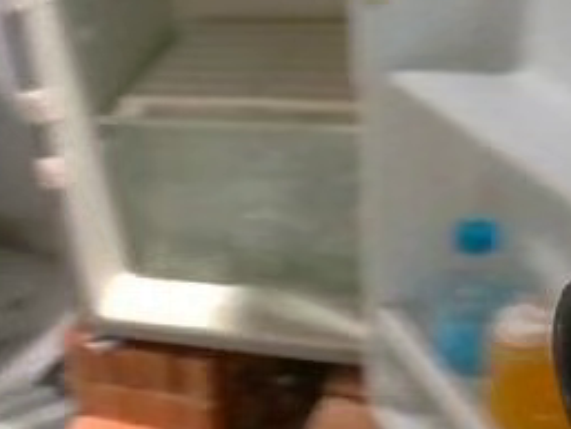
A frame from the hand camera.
Tell which is farther away: the spot at pixel (x=129, y=194) or the spot at pixel (x=467, y=223). Answer: The spot at pixel (x=129, y=194).
For this image, determine the depth of the spot at pixel (x=423, y=12). (Unit: meters) Answer: 0.63 meters.
Does the spot at pixel (x=152, y=83) lie beyond 1.3 meters of the camera? Return a boolean. Answer: False
Can you estimate how far the spot at pixel (x=467, y=223) is from the spot at pixel (x=238, y=345) (meters)? Answer: 0.38 meters.
Depth estimate for the spot at pixel (x=176, y=243), please. (Unit: meters) Answer: 1.01 meters.
Not the pixel distance, the real one: how far is the spot at pixel (x=176, y=243) from the spot at pixel (x=423, y=12) (meters)? Answer: 0.47 meters.
Report the point-to-point distance between the spot at pixel (x=185, y=234) and the spot at pixel (x=152, y=83). (Unit: meters) Answer: 0.17 meters.
How far off is the spot at pixel (x=238, y=345) from whoever took this picture (meters)? Answer: 0.96 meters.
